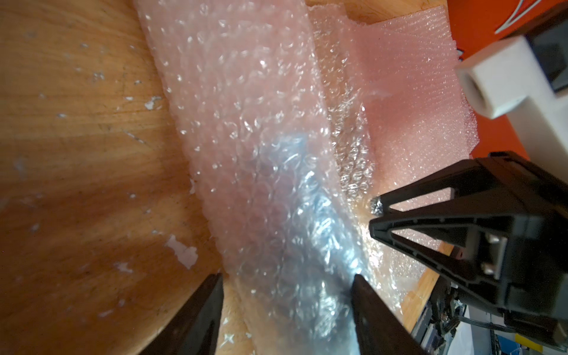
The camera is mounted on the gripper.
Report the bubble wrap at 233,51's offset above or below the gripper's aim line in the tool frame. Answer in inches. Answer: 3.7 up
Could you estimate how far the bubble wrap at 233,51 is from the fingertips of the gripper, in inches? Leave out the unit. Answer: 4.1
